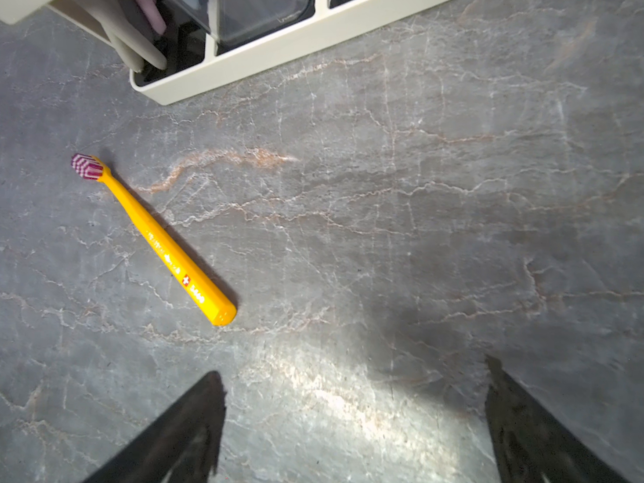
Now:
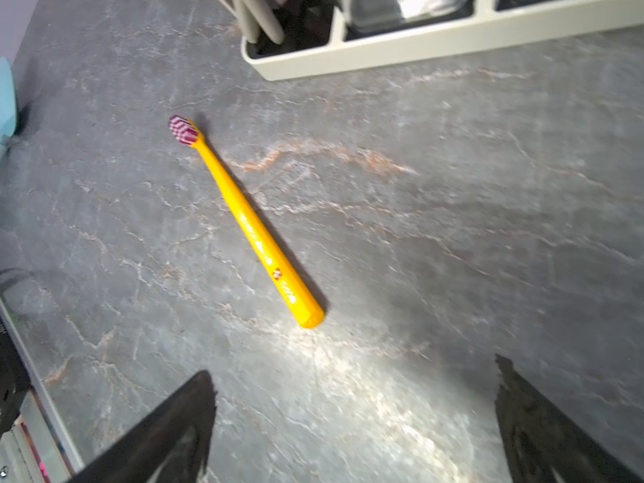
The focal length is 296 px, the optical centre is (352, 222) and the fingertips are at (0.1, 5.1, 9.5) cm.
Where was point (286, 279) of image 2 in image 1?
[195, 283]
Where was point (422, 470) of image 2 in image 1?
[336, 427]
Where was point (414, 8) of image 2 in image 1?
[269, 17]
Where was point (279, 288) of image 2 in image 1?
[190, 293]
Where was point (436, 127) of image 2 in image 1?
[308, 116]
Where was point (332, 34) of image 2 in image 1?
[206, 52]
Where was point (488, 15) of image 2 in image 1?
[325, 12]
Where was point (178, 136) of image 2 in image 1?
[81, 173]
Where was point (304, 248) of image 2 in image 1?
[212, 252]
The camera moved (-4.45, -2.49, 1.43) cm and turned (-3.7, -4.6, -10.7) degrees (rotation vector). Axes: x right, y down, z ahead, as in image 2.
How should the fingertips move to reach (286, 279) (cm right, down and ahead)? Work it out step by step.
In image 1: (195, 283)
Lens distortion: small
Corrected for the turn = (195, 283) rotated by (3.7, 4.6, 10.7) degrees = (219, 235)
Disparity in x = 219 - 286 = -67 px
Pixels from centre = 219 - 352 = -133 px
Depth = (focal length * move right - pixels from centre * move ahead) / disparity = (296 * (-4.45) - (-133) * 1.43) / (-67) = (-1317.2 - (-190.19)) / (-67) = -1127.01 / (-67) = 16.8 cm
Right of the camera ≈ -3.8 cm
Down from the camera ≈ 3.0 cm
Offset = (right, down, depth) - fingertips = (-3.8, 3.0, 16.8) - (0.1, 5.1, 9.5) = (-3.9, -2.1, 7.3) cm
Between the fingers? no
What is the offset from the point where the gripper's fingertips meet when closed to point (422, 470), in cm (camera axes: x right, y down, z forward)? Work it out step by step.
In image 1: (336, 427)
Lens distortion: small
Corrected for the turn = (336, 427) rotated by (3.7, 4.6, 10.7) degrees = (326, 395)
Disparity in x = 326 - 422 = -96 px
Pixels from centre = 326 - 352 = -26 px
Depth = (focal length * move right - pixels from centre * move ahead) / disparity = (296 * (-4.45) - (-26) * 1.43) / (-96) = (-1317.2 - (-37.18)) / (-96) = -1280.02 / (-96) = 13.3 cm
Right of the camera ≈ 3.1 cm
Down from the camera ≈ 10.4 cm
Offset = (right, down, depth) - fingertips = (3.1, 10.4, 13.3) - (0.1, 5.1, 9.5) = (3.0, 5.3, 3.8) cm
Between the fingers? no
